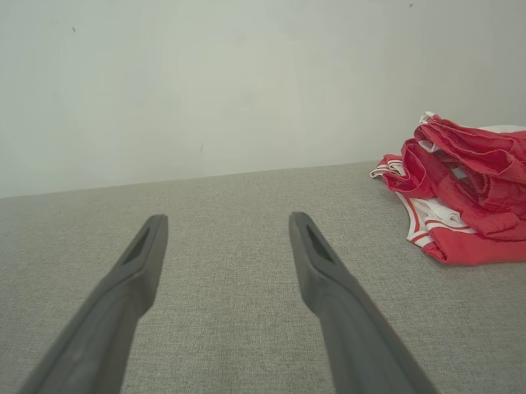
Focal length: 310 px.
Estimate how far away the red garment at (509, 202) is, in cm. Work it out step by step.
Real size ~ 10.3 cm
Edge pixels: (509, 133), (509, 260)
Size in pixels = 260 - 133 = 127 px
Depth = focal length * real size / size in pixels = 310 * 10.3 / 127 = 25.1 cm
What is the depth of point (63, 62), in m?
0.568
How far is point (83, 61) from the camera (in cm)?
56.5
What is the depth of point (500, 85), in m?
0.537
